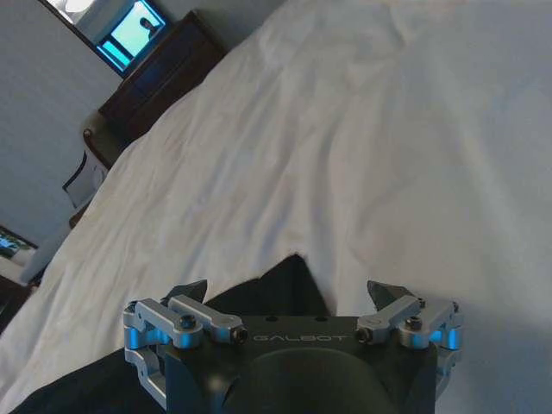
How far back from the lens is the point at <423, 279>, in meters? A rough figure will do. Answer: Maybe 0.20 m.
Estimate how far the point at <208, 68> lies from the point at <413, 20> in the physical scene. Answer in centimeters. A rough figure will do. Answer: roughly 261 cm
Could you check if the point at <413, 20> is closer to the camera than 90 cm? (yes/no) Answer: Yes.
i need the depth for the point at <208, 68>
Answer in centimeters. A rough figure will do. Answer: It's roughly 280 cm from the lens.
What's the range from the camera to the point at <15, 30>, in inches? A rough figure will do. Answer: I'd say 113 in.
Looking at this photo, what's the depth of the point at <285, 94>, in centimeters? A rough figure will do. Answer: Roughly 57 cm from the viewpoint.
